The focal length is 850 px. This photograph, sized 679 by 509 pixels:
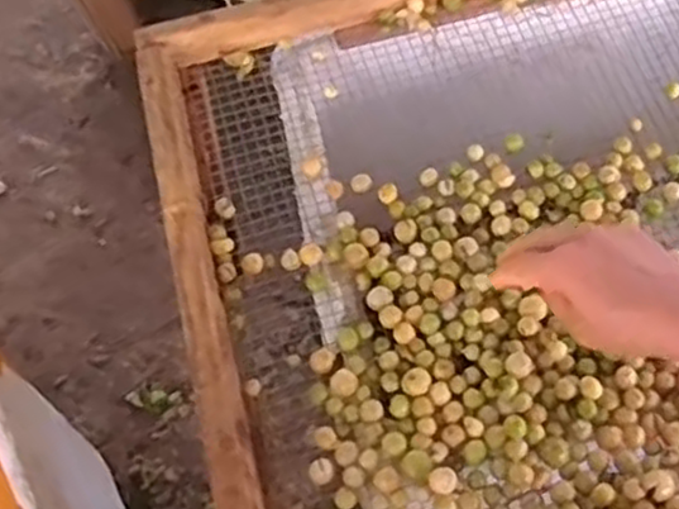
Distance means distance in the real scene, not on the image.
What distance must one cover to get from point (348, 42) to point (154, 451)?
0.440m

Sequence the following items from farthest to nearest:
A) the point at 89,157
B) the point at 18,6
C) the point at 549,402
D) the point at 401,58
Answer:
the point at 18,6 > the point at 89,157 > the point at 401,58 > the point at 549,402

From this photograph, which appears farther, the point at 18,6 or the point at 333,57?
the point at 18,6

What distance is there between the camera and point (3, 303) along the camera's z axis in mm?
952

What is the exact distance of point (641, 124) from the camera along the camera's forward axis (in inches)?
23.97

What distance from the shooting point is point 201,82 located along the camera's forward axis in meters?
0.670

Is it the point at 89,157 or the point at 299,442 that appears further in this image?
the point at 89,157

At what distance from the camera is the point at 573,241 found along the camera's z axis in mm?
468

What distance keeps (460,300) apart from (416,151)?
1.120ft

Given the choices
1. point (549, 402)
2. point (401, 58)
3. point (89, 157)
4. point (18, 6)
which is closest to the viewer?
point (549, 402)

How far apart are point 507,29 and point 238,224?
0.263 m

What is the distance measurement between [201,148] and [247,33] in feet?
0.320

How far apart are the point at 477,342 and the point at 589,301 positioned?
0.367ft

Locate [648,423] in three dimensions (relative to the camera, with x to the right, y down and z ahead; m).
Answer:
(0.190, 0.104, 0.501)

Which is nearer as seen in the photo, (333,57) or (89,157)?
(333,57)

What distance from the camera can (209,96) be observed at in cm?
66.5

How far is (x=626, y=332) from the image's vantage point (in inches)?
17.03

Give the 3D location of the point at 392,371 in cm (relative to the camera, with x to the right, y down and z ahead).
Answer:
(3.5, 7.4, 54.0)

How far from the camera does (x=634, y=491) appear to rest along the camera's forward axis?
0.479 meters

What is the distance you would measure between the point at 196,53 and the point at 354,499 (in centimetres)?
35.1

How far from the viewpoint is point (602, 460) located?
496mm

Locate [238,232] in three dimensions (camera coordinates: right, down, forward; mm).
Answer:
(-67, -16, 612)

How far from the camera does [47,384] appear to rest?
2.974ft
